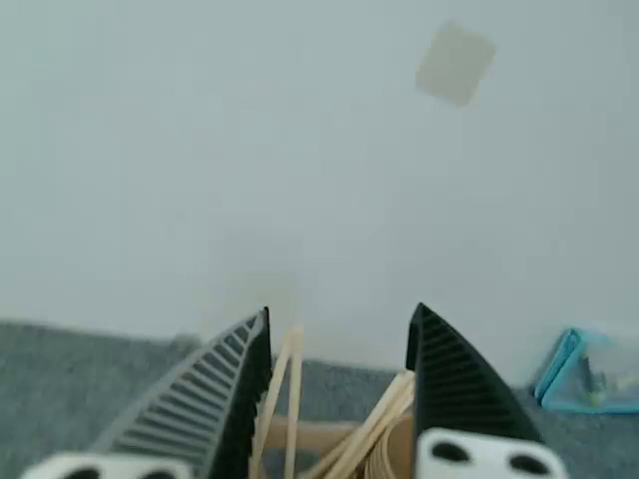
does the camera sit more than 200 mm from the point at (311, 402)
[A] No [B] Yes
B
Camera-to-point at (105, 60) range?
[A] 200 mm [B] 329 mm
B
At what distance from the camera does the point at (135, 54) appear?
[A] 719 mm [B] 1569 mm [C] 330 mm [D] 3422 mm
C
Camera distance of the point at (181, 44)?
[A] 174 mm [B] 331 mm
B
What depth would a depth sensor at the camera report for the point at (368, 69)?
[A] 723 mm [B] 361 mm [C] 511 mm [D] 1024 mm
B
